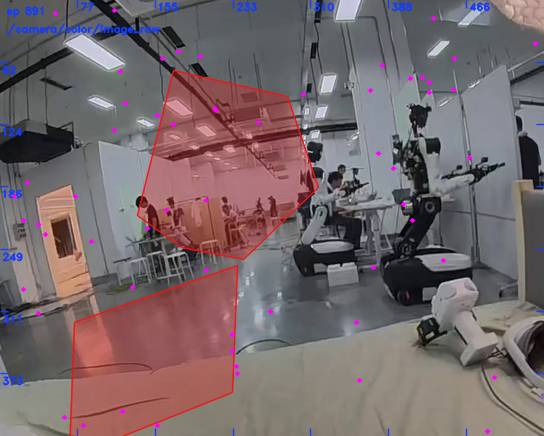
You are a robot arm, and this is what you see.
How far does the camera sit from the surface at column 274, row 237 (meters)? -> Around 6.49 metres.
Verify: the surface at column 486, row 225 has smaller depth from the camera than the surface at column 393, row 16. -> yes
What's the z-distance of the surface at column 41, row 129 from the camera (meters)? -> Looks like 5.73 metres.
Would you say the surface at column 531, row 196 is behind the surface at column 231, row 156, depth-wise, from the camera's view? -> no
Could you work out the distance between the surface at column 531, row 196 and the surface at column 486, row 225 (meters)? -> The distance is about 2.40 metres.
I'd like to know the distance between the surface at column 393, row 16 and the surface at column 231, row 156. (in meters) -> 4.08 metres or so.
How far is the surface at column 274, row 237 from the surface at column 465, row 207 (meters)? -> My estimate is 3.78 metres.
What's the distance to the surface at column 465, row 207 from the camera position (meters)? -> 3.30 metres, roughly.
